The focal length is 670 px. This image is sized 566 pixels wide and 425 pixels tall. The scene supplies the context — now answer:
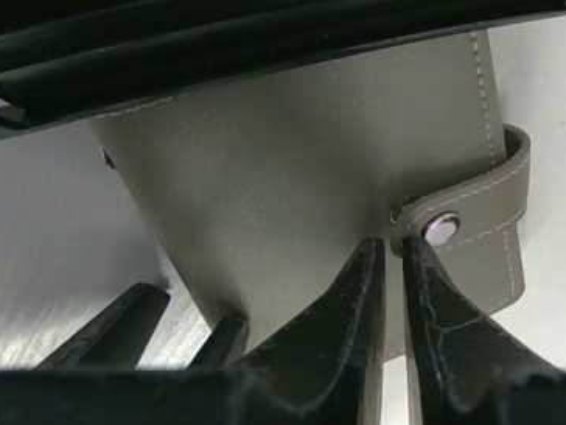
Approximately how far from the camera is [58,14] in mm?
88

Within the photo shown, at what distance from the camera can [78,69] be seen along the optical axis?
0.093 meters

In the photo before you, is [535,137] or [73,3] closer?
[73,3]

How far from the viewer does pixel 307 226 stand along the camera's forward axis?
0.152m

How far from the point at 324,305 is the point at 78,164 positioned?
68 mm

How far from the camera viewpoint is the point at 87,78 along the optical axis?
96 millimetres

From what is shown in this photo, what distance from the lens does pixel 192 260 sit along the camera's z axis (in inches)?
5.97

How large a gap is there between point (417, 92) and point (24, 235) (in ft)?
0.291

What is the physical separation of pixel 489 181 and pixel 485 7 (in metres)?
0.054

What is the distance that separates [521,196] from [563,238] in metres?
0.049

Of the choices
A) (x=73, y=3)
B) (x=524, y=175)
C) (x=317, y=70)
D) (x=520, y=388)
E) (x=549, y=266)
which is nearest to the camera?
(x=520, y=388)

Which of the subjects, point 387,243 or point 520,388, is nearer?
point 520,388

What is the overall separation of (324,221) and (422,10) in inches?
2.42

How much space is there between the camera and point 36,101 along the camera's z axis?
3.85 inches

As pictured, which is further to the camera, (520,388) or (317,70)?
(317,70)

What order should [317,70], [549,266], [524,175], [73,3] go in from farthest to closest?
[549,266]
[524,175]
[317,70]
[73,3]

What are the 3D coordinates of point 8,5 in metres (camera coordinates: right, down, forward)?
(-0.034, -0.026, 0.091)

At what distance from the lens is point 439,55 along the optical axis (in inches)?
5.11

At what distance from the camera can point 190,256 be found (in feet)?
0.495

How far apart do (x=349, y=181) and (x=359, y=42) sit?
1.85 inches

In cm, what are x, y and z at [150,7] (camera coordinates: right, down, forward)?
(-1.6, -2.6, 8.8)

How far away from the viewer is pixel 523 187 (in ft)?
0.500

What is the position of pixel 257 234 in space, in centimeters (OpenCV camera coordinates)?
(-0.5, 0.5, 15.1)
